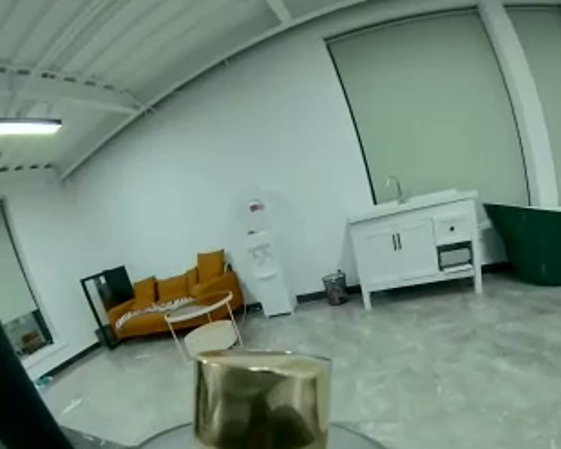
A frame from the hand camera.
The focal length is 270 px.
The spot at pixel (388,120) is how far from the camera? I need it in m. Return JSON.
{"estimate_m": 2.62}
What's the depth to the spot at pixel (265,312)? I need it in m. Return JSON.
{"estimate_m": 2.71}
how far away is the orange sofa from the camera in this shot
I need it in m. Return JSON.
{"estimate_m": 3.40}
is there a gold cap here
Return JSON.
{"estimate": true}
